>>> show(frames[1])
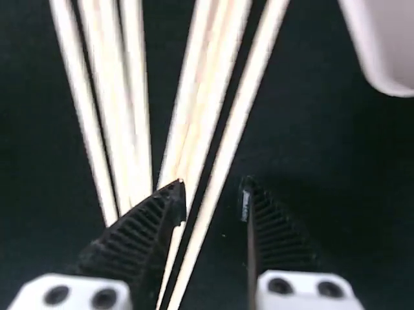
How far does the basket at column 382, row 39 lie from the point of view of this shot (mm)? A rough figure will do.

Approx. 120 millimeters.

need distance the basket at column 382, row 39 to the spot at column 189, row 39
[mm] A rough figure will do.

Approx. 79 millimeters.

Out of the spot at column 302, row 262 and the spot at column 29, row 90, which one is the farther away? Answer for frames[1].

The spot at column 29, row 90.

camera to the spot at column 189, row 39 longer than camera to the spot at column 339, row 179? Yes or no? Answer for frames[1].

No.

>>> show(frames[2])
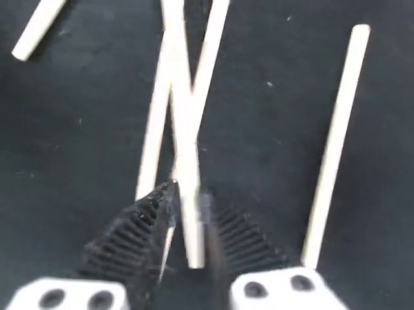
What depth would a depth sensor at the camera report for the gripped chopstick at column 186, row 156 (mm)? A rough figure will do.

Approx. 126 millimeters.

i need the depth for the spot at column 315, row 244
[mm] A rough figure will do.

Approx. 141 millimeters.

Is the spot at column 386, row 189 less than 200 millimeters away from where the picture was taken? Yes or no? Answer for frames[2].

Yes.

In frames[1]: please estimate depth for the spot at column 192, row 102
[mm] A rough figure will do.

Approx. 131 millimeters.

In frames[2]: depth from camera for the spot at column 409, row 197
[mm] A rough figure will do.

Approx. 137 millimeters.

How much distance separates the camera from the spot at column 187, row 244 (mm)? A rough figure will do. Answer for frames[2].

Approx. 135 millimeters.

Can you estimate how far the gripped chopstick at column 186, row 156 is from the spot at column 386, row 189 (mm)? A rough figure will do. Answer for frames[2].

Approx. 93 millimeters.

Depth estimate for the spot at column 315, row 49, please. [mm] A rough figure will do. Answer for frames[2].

Approx. 117 millimeters.

